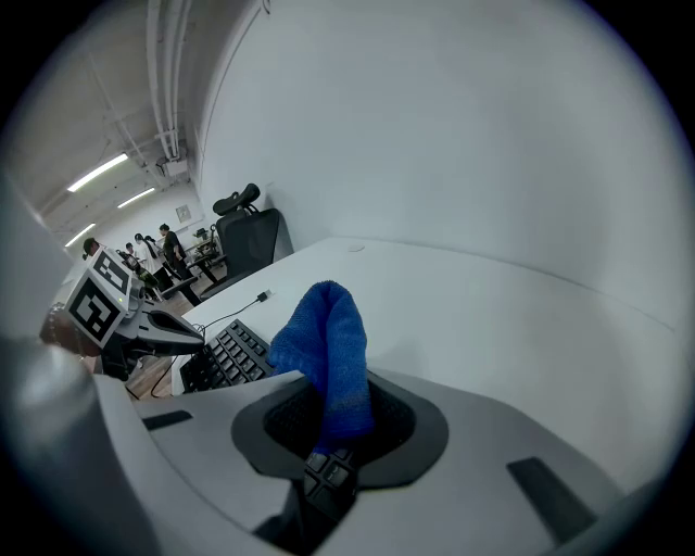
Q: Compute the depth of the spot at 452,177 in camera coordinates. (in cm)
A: 28.3 cm.
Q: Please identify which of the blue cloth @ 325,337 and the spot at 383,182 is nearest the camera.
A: The blue cloth @ 325,337.
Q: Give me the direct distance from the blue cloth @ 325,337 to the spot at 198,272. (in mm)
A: 4702 mm.
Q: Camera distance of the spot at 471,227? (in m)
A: 0.303 m.
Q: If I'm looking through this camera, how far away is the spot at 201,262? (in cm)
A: 124.1 cm.
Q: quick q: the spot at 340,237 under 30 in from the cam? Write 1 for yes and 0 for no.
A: 1
